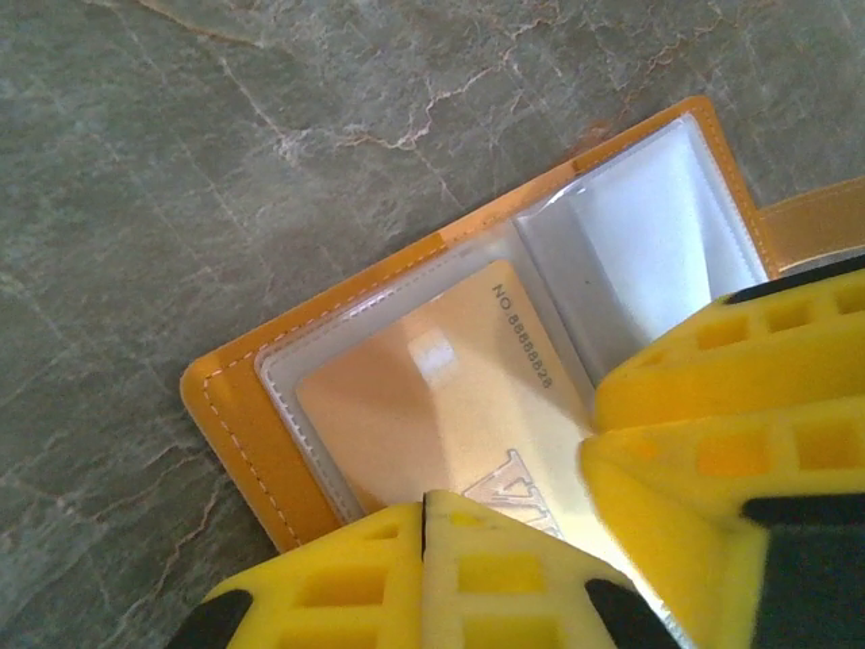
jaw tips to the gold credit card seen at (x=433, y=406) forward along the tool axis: 0.6 inches
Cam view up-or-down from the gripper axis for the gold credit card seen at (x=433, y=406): Up
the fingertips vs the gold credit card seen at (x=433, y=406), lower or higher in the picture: Lower
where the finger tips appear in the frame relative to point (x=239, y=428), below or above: Below
